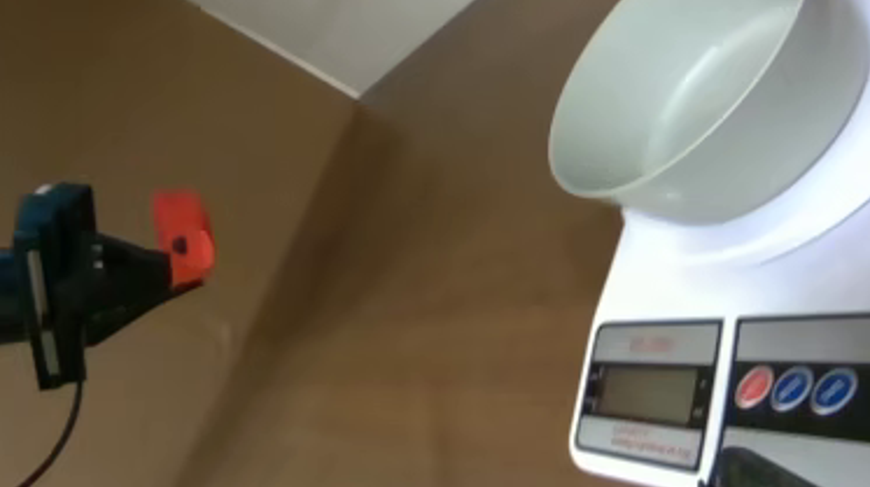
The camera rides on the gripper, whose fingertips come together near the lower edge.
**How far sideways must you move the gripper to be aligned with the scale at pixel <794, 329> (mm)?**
147 mm to the right

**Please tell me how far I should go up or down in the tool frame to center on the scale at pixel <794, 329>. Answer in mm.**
69 mm down

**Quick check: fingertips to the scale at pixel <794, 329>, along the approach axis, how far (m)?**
0.137 m

